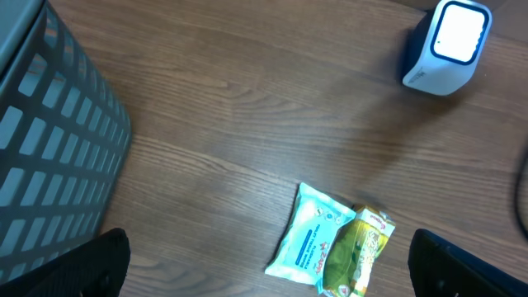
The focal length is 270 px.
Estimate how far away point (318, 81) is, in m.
0.446
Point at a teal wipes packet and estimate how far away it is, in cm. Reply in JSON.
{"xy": [319, 215], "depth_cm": 37.3}
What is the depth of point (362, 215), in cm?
37.1
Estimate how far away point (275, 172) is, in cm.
40.6
